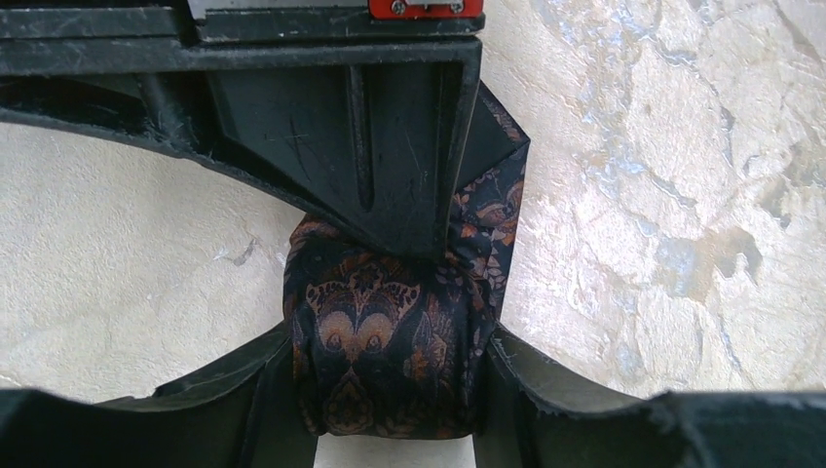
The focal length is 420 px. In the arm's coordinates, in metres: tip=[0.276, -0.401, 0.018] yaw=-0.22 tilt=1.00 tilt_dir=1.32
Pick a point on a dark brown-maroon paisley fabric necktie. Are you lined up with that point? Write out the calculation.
Dark brown-maroon paisley fabric necktie: pixel (391, 317)
Going straight down, the gripper lands at: (397, 305)
Offset right in the picture ≈ -0.002 m
Offset up in the picture ≈ -0.003 m
Picture right, in the arm's axes = (cos(yaw), sin(yaw)) = (cos(-0.22), sin(-0.22)) = (0.976, -0.218)
Picture up, in the arm's axes = (-sin(yaw), cos(yaw)) = (0.218, 0.976)
Move = offset right × picture right + offset up × picture up = -0.002 × (0.976, -0.218) + (-0.003) × (0.218, 0.976) = (-0.003, -0.002) m
New position = tip + move = (0.276, -0.401) + (-0.003, -0.002) = (0.273, -0.403) m
Distance to move = √((-0.003)² + (-0.002)²) = 0.004 m
Lined up (within 0.02 m)? 0.004 < 0.02, so yes
